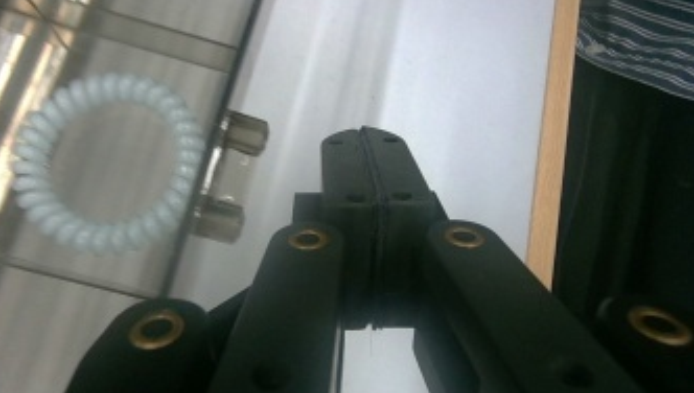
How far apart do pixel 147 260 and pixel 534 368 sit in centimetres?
17.2

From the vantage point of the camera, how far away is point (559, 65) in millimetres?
225

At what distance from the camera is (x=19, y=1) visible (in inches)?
8.14

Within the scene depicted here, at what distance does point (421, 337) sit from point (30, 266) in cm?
17.6

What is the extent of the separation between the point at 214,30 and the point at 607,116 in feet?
0.723

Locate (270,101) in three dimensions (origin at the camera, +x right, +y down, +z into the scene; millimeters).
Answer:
(-35, -44, 207)

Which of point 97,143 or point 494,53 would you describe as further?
point 494,53

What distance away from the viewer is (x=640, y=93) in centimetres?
25.5

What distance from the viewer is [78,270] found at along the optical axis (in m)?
0.185

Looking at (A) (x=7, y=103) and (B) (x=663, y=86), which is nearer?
(A) (x=7, y=103)

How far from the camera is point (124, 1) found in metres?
0.211

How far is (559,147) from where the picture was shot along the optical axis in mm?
216

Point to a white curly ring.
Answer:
(107, 164)

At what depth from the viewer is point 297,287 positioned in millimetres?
67

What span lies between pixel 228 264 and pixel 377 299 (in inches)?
4.57

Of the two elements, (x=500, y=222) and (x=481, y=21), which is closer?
(x=500, y=222)

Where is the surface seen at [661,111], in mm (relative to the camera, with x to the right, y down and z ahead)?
(166, -45, 243)

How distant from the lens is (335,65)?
214 millimetres
